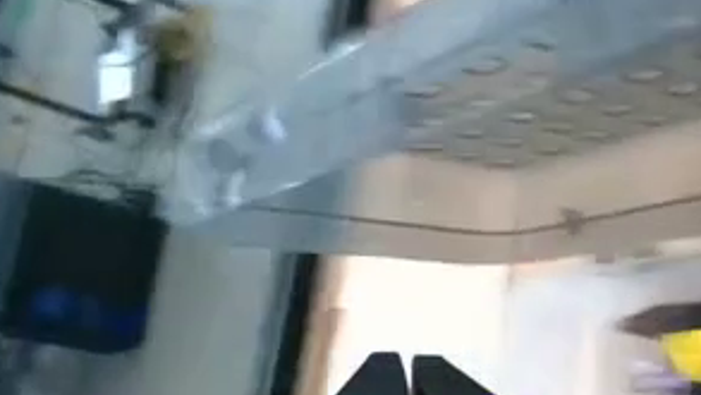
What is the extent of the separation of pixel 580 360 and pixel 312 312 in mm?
172

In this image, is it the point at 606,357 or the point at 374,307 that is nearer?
the point at 606,357

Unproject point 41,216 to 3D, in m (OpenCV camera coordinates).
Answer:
(-0.928, 0.059, 2.303)

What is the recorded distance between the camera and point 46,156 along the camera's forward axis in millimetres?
3127

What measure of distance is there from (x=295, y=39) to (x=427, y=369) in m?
2.43

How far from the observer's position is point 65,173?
3049mm

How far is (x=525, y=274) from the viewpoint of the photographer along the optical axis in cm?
30.4

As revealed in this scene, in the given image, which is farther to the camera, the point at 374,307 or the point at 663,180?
the point at 374,307

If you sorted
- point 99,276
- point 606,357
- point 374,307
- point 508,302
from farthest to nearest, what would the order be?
point 99,276
point 374,307
point 508,302
point 606,357

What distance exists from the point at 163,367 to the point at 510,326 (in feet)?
7.27

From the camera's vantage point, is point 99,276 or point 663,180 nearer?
point 663,180

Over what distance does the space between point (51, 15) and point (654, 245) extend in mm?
3536

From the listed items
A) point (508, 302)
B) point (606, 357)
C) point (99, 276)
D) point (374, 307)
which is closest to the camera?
point (606, 357)

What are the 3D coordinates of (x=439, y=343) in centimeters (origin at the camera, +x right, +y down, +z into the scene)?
(3.8, 6.3, 33.3)

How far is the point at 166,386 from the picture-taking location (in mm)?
2318

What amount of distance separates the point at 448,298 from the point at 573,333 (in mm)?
70

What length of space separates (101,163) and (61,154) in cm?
32.7

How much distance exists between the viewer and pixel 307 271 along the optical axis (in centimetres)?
42.0

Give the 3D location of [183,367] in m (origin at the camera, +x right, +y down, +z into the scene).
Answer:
(-0.502, 0.509, 2.276)

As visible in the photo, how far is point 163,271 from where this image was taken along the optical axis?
2560mm

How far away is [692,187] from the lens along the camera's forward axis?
0.26 m

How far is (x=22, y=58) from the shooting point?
333.0 centimetres

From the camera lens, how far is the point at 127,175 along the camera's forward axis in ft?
9.18
